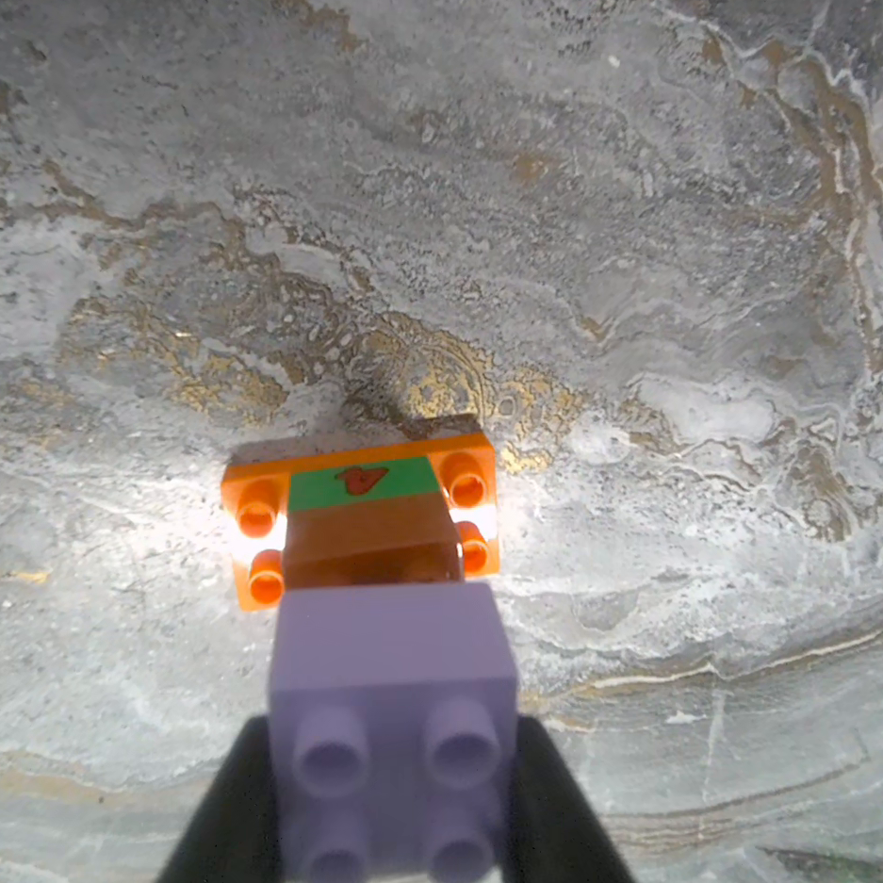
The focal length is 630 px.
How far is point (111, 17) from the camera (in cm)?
12.3
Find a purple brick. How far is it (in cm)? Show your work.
Pixel: (396, 676)
Endpoints: (270, 745), (514, 733)
Apparent span = sqrt((514 - 270)^2 + (745 - 733)^2) = 244 px
True span: about 3.0 cm
Depth = focal length * true span / apparent span = 630 * 3.0 / 244 = 7.7 cm
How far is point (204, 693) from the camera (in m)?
0.164
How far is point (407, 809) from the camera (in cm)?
7.8
